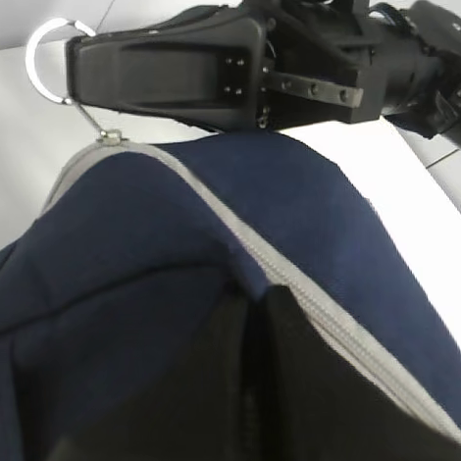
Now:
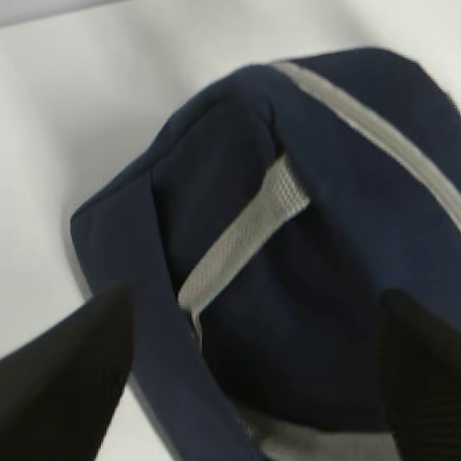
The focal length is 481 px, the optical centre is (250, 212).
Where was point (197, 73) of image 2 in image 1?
[24, 158]
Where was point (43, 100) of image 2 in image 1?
out of view
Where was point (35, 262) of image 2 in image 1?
out of view
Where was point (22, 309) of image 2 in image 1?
out of view
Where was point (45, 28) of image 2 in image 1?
out of view
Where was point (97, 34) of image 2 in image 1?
out of view
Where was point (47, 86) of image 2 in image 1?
out of view
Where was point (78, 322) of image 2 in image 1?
on the gripper
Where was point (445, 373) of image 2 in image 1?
on the gripper
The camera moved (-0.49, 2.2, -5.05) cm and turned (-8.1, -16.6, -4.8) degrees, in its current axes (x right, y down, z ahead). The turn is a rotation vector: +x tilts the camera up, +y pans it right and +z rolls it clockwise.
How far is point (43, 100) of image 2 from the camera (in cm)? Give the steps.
In image 1: out of view, so can't triangulate
Depth by eye ≈ 35.8 cm
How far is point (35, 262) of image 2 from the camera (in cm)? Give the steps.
In image 1: out of view, so can't triangulate
Depth by eye ≈ 32.1 cm
